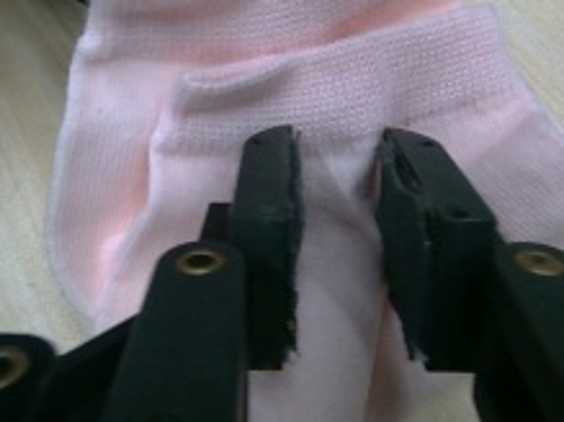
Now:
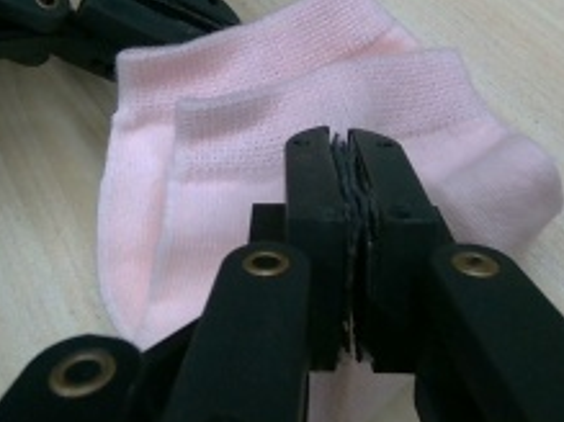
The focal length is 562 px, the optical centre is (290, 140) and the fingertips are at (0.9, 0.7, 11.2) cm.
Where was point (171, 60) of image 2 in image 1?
out of view
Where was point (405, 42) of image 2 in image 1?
out of view
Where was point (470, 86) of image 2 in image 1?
[510, 53]
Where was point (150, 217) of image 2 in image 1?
[126, 177]
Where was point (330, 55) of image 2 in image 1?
out of view
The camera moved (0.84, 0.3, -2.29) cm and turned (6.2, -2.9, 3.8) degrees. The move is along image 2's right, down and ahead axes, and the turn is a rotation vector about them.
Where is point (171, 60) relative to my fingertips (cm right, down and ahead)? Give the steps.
In image 1: out of view, so can't triangulate
Estimated depth ~ 12.3 cm
Right of the camera = (x - centre x) * depth / focal length = (171 - 290) * 12.3 / 562 = -2.6 cm
Down from the camera = (y - centre y) * depth / focal length = (60 - 140) * 12.3 / 562 = -1.8 cm
Offset = (right, down, depth) - fingertips = (-2.6, -1.8, 12.3) - (0.9, 0.7, 11.2) = (-3.5, -2.5, 1.1) cm
Would the fingertips close on that exact spot? no
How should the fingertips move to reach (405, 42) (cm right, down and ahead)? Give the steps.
In image 1: out of view, so can't triangulate
Estimated depth ~ 12.7 cm
Right of the camera = (x - centre x) * depth / focal length = (405 - 290) * 12.7 / 562 = 2.6 cm
Down from the camera = (y - centre y) * depth / focal length = (42 - 140) * 12.7 / 562 = -2.2 cm
Offset = (right, down, depth) - fingertips = (2.6, -2.2, 12.7) - (0.9, 0.7, 11.2) = (1.7, -2.9, 1.5) cm
Would the fingertips close on that exact spot? no
